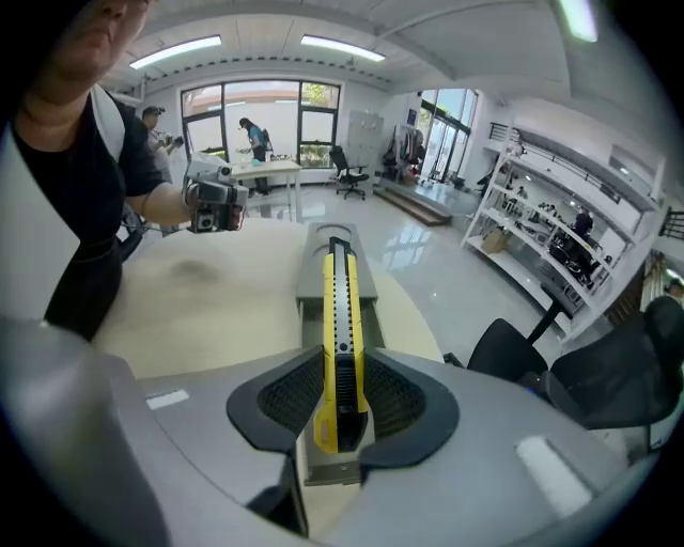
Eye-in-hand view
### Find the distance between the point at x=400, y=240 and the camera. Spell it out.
two hundred eight centimetres

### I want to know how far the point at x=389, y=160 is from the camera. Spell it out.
three hundred eighty-six centimetres

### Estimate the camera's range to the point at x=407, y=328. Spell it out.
twenty-seven centimetres

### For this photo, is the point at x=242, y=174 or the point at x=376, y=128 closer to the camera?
the point at x=242, y=174

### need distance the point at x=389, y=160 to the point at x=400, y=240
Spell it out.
three hundred twenty-three centimetres

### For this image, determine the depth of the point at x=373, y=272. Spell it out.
thirty-seven centimetres

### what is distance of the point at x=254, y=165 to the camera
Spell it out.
one hundred sixty-nine centimetres

